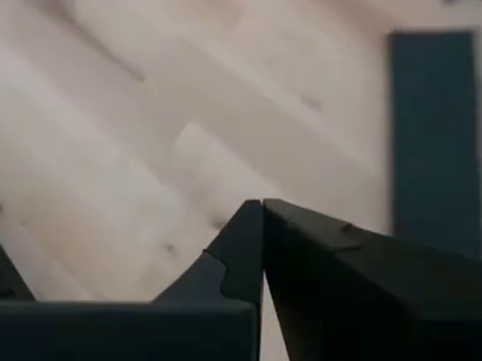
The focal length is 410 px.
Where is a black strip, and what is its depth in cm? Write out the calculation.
Position in the image: (436, 140)
Endpoints: (393, 147), (478, 145)
Apparent span = sqrt((478 - 393)**2 + (147 - 145)**2) = 85 px
Physical span ~ 4.8 cm
Distance = focal length * physical span / apparent span = 410 * 4.8 / 85 = 23.2 cm
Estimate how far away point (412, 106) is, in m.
0.251
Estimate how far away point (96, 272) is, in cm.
27.5
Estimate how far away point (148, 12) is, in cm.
29.9
